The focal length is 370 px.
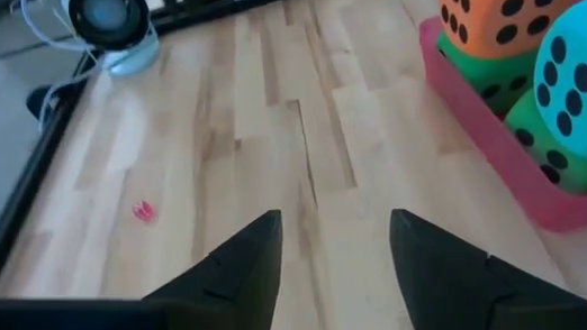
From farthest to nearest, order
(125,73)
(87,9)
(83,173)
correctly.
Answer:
(125,73) > (87,9) > (83,173)

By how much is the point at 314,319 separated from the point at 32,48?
3.700 m

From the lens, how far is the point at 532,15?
274mm

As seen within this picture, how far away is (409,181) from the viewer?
0.352 m

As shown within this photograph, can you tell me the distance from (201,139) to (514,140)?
13.64 inches

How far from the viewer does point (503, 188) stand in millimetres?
321

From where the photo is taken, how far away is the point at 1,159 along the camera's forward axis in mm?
2181

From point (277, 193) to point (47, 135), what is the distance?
0.385 meters

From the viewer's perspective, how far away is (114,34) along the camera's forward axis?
557 millimetres

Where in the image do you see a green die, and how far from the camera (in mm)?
[560, 147], 255 mm

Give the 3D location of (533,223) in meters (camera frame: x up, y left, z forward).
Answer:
(-0.049, -0.200, 0.295)

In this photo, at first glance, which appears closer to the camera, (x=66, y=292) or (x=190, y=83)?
(x=66, y=292)

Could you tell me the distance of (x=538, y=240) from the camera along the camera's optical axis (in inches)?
11.25

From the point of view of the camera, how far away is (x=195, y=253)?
1.196ft

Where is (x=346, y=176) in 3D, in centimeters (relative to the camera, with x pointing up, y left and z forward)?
(-1.2, -5.5, 37.4)

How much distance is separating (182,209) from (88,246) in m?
0.111

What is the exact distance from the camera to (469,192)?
0.328 meters

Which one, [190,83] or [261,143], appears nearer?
[261,143]
